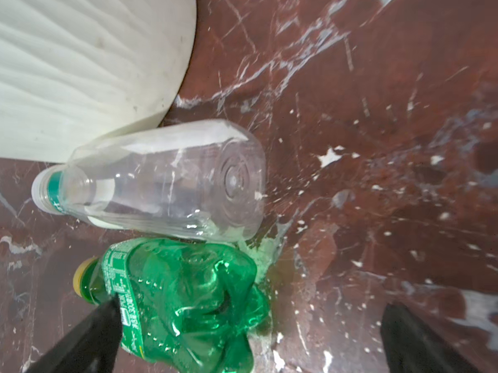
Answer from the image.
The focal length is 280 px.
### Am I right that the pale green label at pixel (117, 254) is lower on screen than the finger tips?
no

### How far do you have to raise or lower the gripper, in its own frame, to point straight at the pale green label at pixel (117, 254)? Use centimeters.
4.3 centimeters down

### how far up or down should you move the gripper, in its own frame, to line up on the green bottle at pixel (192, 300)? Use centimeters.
3.0 centimeters down

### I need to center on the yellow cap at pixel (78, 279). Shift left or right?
left

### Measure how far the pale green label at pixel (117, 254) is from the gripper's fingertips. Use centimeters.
11.3 centimeters

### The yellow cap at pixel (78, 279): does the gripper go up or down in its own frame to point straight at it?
down

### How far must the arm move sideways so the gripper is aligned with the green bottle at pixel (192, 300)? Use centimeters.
2.4 centimeters left

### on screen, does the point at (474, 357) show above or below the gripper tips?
below

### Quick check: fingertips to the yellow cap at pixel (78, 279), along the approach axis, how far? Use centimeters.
9.1 centimeters

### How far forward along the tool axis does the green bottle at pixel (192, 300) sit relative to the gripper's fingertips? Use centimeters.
2.8 centimeters

